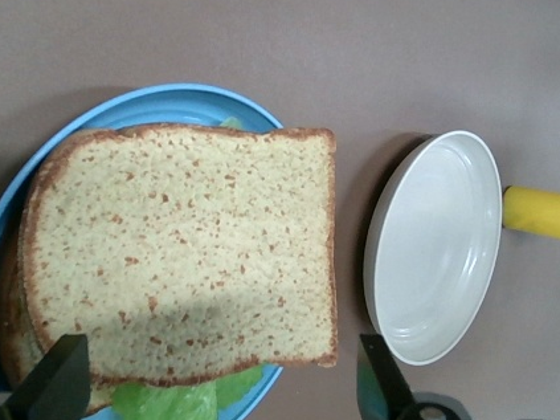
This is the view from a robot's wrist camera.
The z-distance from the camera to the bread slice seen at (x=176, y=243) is 8.6 in.
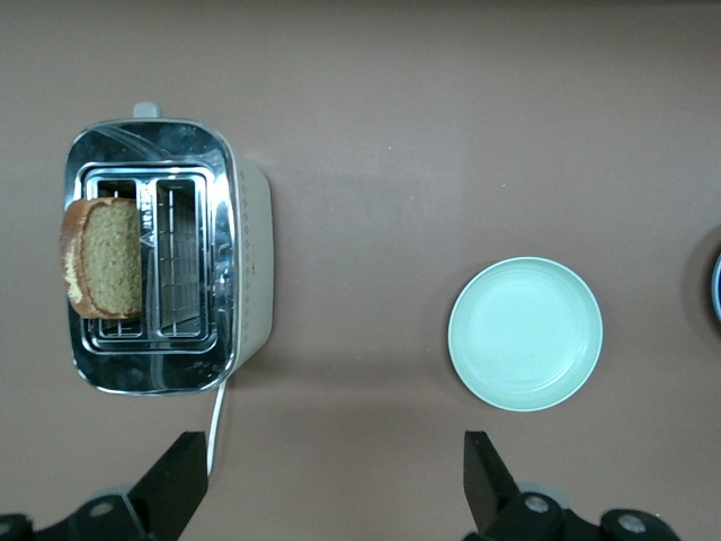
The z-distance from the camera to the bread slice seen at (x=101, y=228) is 14.2 in.
